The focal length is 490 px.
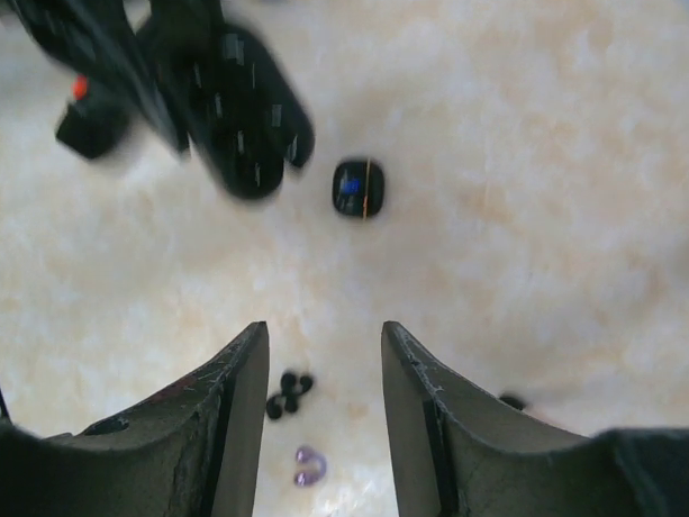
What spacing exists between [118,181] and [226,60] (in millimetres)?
312

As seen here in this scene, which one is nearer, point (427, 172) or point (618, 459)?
point (618, 459)

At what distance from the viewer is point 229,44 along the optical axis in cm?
17.4

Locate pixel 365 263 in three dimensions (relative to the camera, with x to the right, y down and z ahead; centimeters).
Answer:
(1.8, 0.4, 42.1)

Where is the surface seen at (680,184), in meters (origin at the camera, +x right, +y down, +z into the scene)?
(0.293, -0.064, 0.424)

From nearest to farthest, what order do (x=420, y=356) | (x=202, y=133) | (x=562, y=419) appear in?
1. (x=420, y=356)
2. (x=202, y=133)
3. (x=562, y=419)

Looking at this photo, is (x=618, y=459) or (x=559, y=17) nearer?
(x=618, y=459)

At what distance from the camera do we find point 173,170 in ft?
1.45

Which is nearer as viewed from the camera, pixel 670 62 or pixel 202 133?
pixel 202 133

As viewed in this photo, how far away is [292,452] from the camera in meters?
0.40

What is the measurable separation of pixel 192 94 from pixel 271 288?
258mm

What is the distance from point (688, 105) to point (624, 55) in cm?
7.2

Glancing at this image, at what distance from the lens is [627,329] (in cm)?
40.5

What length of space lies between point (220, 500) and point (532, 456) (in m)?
0.06

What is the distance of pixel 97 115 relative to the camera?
1.339 feet

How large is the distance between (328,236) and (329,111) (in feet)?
0.38

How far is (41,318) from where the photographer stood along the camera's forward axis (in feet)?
1.39

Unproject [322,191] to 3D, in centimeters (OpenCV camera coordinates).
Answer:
(-2.0, -5.9, 43.4)

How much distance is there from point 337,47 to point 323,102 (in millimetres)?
57

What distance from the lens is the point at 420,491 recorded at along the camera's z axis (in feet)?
0.27

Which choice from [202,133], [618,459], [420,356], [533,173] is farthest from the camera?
[533,173]

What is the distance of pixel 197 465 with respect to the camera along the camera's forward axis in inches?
2.53

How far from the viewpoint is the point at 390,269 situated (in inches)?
16.53
